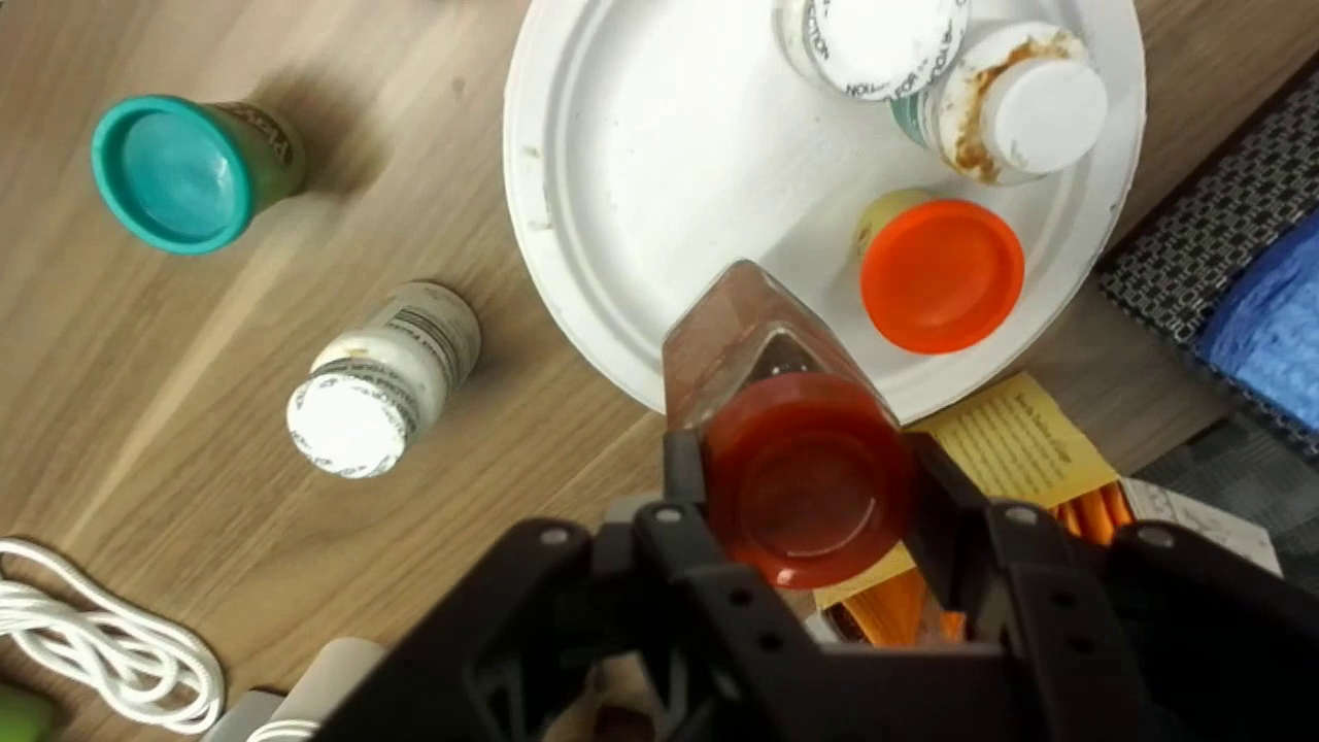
From the camera's view, the space between the white bottle at [392, 369] and the orange lid at [945, 261] lies on which side of the white bottle at [392, 369], left or right? -> Right.
If the aim is to nudge the orange lid at [945, 261] so it ends up further from the white bottle at [392, 369], should the gripper contact the orange lid at [945, 261] on its left or right side from the camera's perspective? -> Left.
